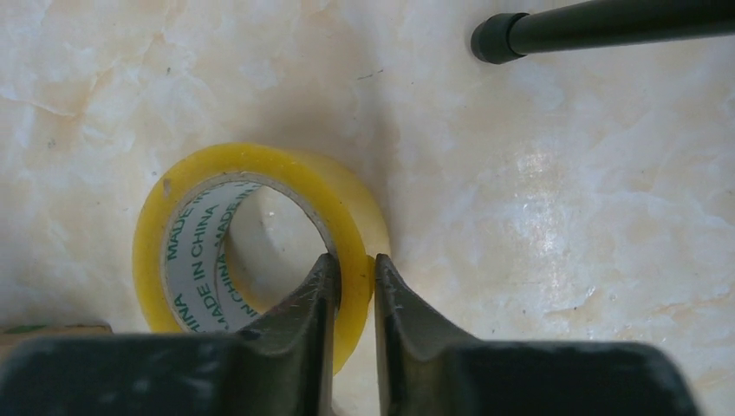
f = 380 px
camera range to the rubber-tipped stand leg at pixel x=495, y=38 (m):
0.14
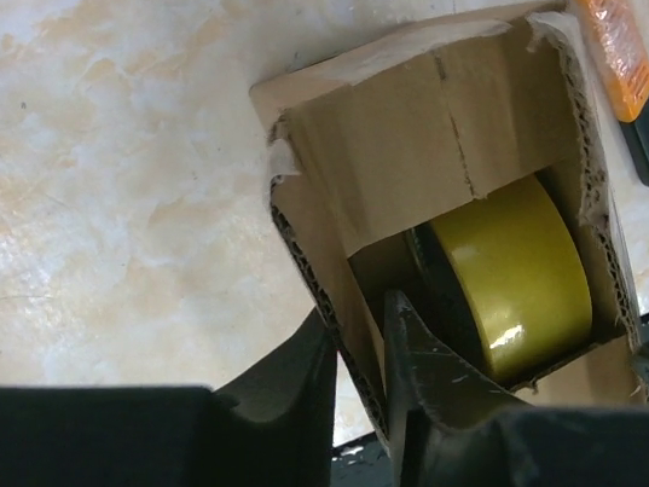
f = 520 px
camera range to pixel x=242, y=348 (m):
0.30
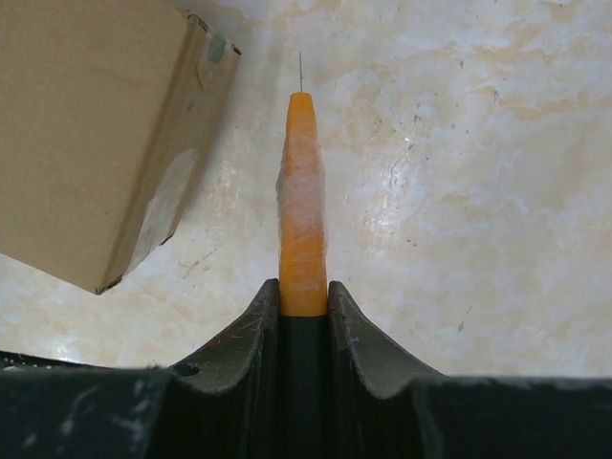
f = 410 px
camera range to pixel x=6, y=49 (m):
0.16
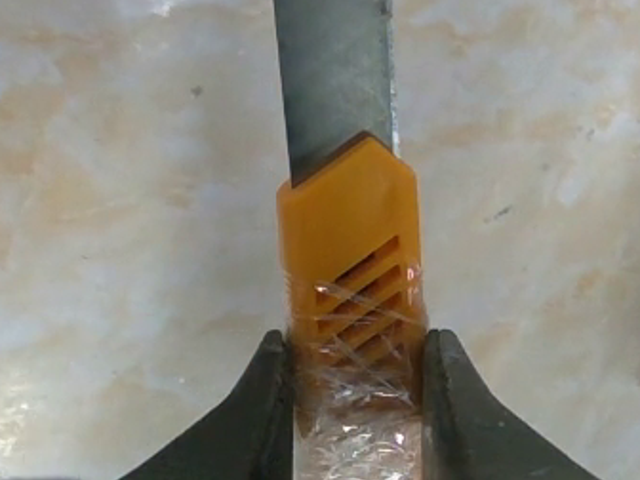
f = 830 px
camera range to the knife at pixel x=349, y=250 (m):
0.13
